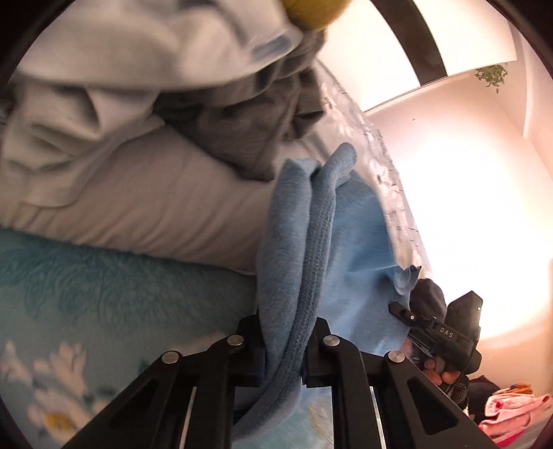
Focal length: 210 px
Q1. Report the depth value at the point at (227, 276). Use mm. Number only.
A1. 182

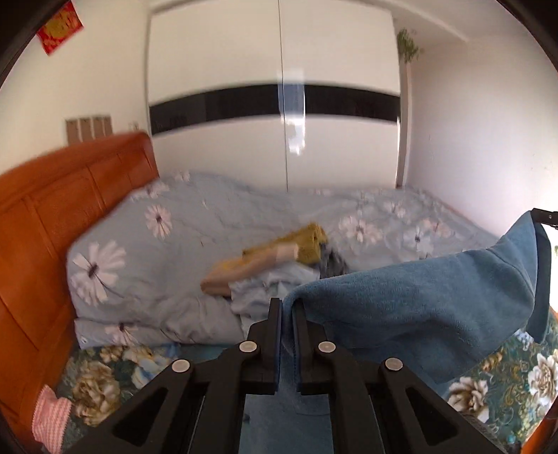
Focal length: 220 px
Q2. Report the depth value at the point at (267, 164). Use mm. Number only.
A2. 1523

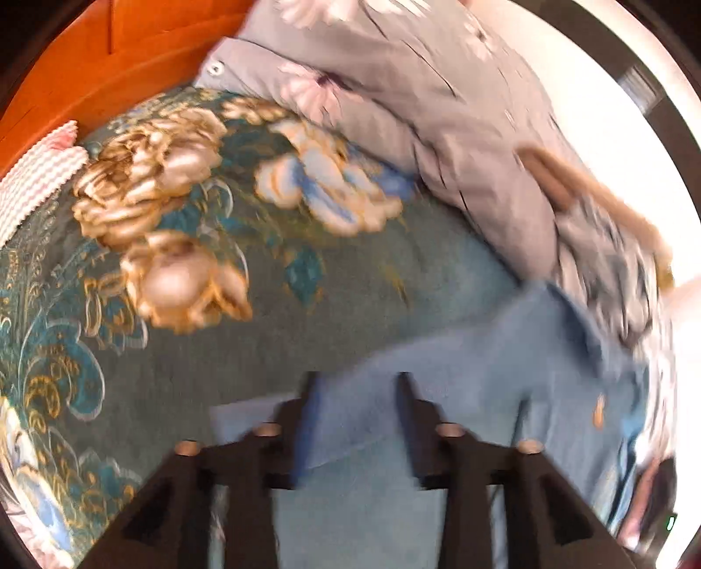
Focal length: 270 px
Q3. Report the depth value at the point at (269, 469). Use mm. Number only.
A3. 64

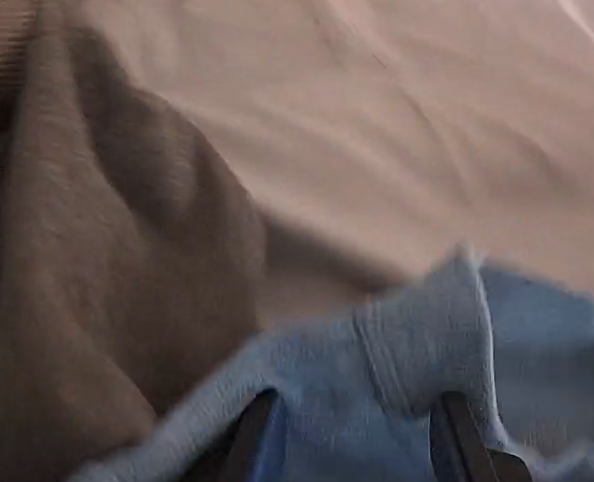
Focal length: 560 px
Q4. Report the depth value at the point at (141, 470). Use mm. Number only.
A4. 104

